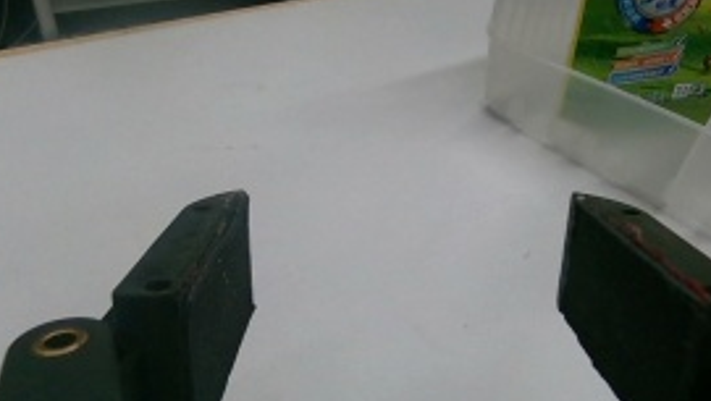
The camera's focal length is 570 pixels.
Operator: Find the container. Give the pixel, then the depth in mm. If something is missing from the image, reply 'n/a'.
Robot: 638,137, 278 millimeters
